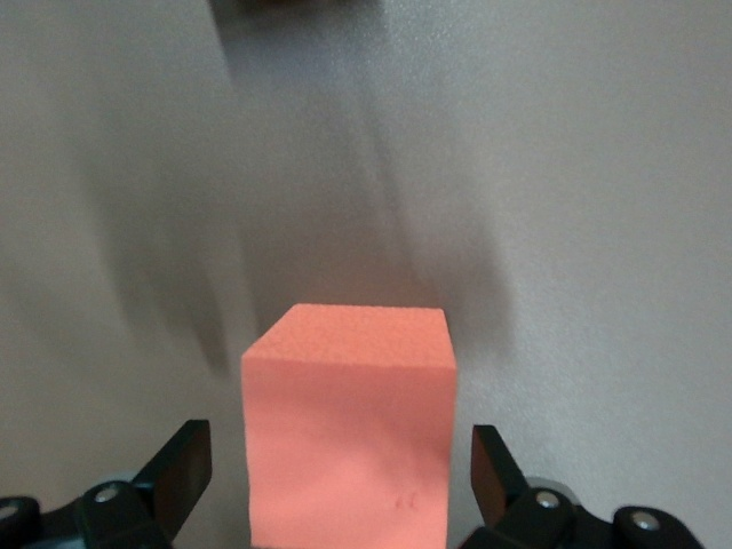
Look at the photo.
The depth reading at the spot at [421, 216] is 171 mm.
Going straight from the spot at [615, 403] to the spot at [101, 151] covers 231 mm.
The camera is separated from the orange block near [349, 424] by 123 mm.
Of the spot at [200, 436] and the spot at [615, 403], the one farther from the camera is the spot at [615, 403].
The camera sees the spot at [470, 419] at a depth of 183 mm.
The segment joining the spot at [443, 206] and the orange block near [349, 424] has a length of 89 mm.
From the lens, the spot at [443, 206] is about 169 mm away.
